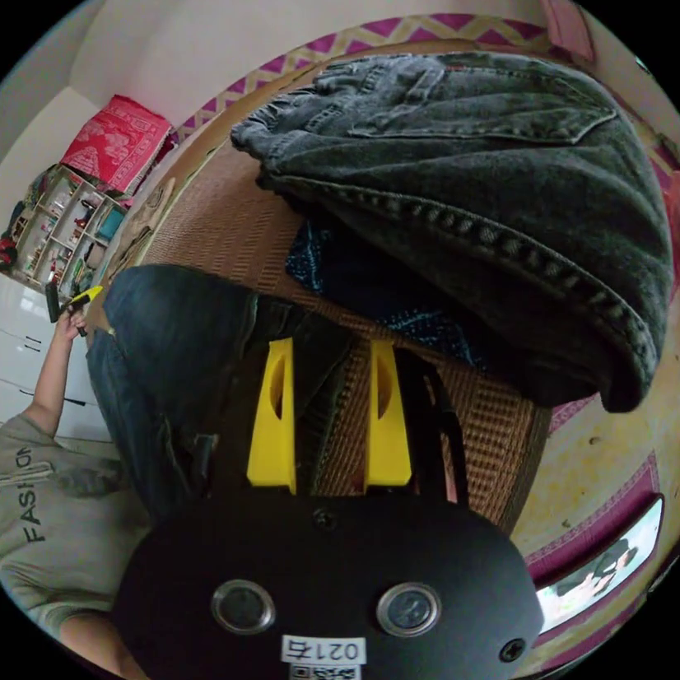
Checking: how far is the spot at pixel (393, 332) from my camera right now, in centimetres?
20.3cm
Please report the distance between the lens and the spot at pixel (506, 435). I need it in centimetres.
15.1cm
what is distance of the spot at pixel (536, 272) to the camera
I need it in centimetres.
8.2cm
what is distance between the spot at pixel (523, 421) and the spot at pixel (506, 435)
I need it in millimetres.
18mm
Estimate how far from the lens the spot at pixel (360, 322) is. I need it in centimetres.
21.9cm
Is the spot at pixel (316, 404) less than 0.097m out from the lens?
no
